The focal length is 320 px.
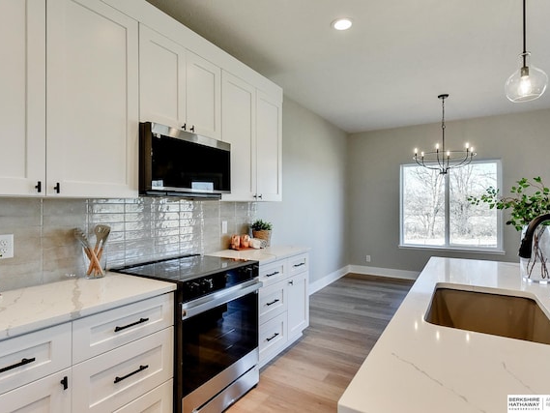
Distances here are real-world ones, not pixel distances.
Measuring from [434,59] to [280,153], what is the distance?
1.70 m

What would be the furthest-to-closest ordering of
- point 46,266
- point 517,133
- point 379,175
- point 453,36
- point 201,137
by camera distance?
1. point 379,175
2. point 517,133
3. point 453,36
4. point 201,137
5. point 46,266

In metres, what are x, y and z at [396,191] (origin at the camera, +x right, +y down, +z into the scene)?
(2.17, -0.27, 5.80)

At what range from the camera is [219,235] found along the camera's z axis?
9.72ft

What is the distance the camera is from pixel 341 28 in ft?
8.30

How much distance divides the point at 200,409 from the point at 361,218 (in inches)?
191

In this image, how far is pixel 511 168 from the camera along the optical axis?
4.95 meters

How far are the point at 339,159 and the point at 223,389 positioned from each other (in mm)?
4570

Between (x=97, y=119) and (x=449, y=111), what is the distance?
479 cm

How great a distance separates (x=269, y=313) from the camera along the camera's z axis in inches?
103

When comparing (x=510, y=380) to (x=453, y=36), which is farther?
(x=453, y=36)

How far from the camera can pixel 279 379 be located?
247 cm

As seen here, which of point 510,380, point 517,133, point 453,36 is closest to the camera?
point 510,380

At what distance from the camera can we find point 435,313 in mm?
1655

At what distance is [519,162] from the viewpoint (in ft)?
16.1

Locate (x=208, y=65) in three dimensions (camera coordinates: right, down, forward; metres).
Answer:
(-0.49, -1.04, 2.36)

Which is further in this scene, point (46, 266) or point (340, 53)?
point (340, 53)

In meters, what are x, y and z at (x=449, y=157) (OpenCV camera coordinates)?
(2.84, -0.80, 5.31)

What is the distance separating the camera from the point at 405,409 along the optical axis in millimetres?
647

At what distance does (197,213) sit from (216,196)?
15.6 inches

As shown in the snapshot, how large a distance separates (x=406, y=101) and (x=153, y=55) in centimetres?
347

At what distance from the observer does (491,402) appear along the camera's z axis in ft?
2.20

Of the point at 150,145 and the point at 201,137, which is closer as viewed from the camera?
the point at 150,145
